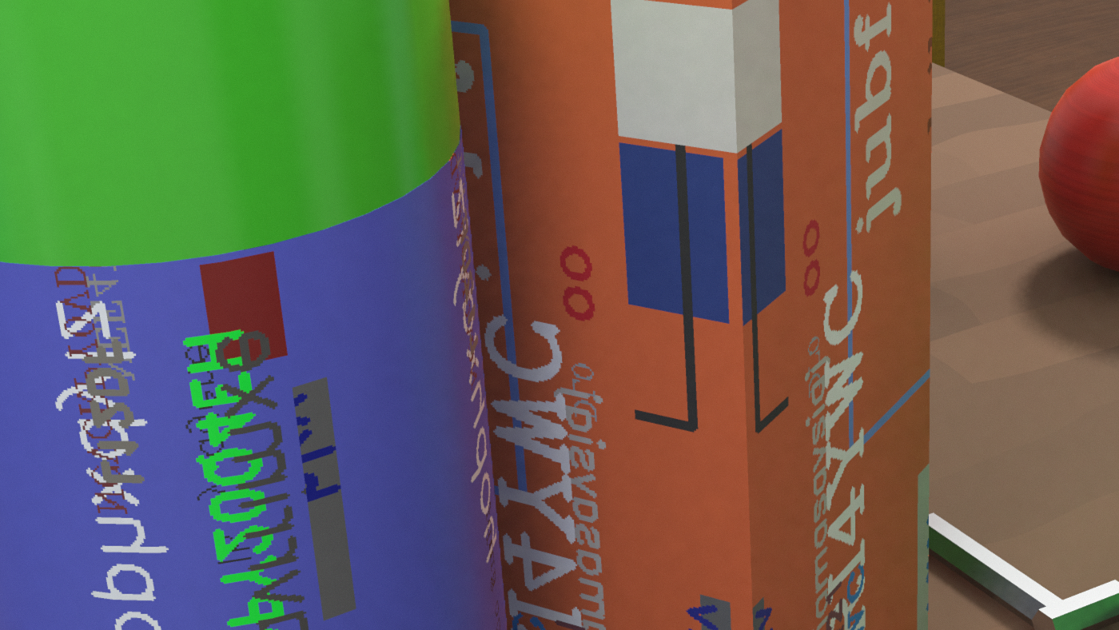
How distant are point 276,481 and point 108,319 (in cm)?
3.0

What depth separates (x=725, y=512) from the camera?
317mm

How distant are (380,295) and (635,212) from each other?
2.12 inches

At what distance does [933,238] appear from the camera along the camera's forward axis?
0.620m

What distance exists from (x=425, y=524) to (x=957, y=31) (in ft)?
10.014

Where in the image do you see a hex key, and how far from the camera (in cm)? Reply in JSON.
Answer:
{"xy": [1020, 586], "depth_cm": 43.3}

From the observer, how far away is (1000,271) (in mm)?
596

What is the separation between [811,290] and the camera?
32.0cm

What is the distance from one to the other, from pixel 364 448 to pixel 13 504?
0.150 feet

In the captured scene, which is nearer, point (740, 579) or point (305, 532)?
point (305, 532)

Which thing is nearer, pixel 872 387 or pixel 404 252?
pixel 404 252

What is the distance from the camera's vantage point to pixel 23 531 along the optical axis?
270mm

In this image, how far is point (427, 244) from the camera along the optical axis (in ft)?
0.884

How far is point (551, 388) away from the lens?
32.6 centimetres

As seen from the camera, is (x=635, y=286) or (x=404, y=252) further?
(x=635, y=286)

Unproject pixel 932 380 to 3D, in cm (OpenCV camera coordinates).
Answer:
(9.5, 1.7, 53.6)

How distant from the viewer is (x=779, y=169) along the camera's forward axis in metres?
0.303

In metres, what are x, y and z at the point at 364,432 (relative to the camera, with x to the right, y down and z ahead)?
(-0.025, 0.015, 0.268)
